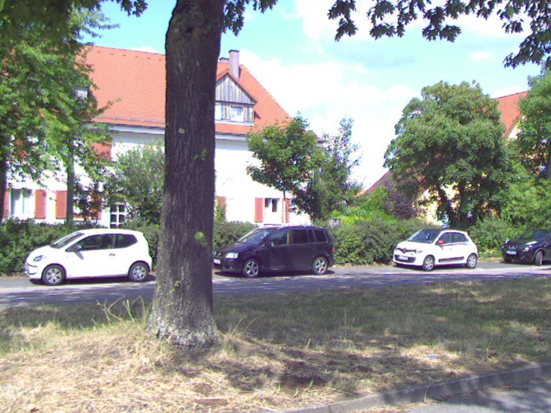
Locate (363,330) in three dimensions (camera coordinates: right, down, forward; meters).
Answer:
(1.03, 1.39, 7.13)

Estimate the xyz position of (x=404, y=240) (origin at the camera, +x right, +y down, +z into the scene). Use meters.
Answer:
(5.20, 1.33, 24.55)

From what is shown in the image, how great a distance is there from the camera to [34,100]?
2016 cm

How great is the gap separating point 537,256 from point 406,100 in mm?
11917

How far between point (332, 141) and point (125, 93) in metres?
13.7

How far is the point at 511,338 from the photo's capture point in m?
6.97

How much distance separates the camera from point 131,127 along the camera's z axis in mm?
31121

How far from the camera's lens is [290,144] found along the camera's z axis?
77.8ft

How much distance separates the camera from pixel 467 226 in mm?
31493

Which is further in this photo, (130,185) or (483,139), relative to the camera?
(483,139)

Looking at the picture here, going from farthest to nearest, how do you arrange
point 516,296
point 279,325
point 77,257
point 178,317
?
1. point 77,257
2. point 516,296
3. point 279,325
4. point 178,317

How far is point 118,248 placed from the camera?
684 inches

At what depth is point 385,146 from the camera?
1334 inches

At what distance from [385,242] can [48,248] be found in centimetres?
1381

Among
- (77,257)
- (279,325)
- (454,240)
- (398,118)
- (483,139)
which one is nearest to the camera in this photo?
(279,325)

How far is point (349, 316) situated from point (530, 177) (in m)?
27.3

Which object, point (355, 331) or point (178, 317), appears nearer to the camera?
point (178, 317)

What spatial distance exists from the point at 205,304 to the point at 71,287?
11942 mm

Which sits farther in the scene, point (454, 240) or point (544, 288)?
point (454, 240)

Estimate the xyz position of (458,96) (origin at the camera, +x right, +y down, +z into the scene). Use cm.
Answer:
(919, -528, 3068)

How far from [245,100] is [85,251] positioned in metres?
20.0

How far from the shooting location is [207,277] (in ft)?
17.9

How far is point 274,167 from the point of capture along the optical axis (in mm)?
23616
